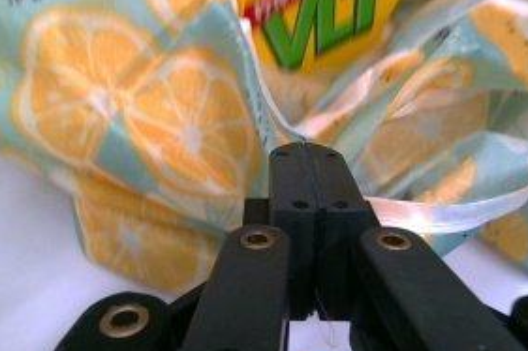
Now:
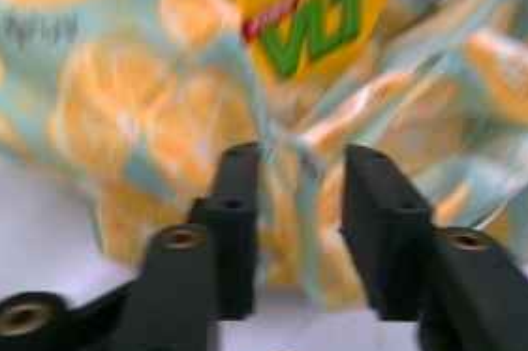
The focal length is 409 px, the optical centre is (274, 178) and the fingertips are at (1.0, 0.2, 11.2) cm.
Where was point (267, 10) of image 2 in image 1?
out of view
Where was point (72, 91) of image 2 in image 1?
[40, 65]
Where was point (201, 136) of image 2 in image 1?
[188, 123]
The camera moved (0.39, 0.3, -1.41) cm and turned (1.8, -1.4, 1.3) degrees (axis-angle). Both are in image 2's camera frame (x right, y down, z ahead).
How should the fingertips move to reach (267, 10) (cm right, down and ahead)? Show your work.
Match in image 1: out of view, so can't triangulate
Depth by eye ≈ 14.8 cm
Right of the camera = (x - centre x) × depth / focal length = (267 - 274) × 14.8 / 409 = -0.3 cm
Down from the camera = (y - centre y) × depth / focal length = (10 - 178) × 14.8 / 409 = -6.1 cm
From the fingertips = (right, down, depth) - fingertips = (-0.3, -6.1, 14.8) - (1.0, 0.2, 11.2) = (-1.3, -6.3, 3.6) cm
Between the fingers? no
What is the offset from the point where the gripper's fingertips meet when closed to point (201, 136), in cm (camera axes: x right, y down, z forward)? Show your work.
Match in image 1: (188, 123)
Lens distortion: small
Corrected for the turn = (188, 123) rotated by (-1.8, 1.4, -1.3) degrees = (198, 138)
Parallax in x = 198 - 201 = -3 px, too small to triangulate
Depth by eye ≈ 11.5 cm
Right of the camera = (x - centre x) × depth / focal length = (201 - 274) × 11.5 / 409 = -2.1 cm
Down from the camera = (y - centre y) × depth / focal length = (136 - 178) × 11.5 / 409 = -1.2 cm
From the fingertips = (right, down, depth) - fingertips = (-2.1, -1.2, 11.5) - (1.0, 0.2, 11.2) = (-3.1, -1.4, 0.3) cm
Between the fingers? maybe
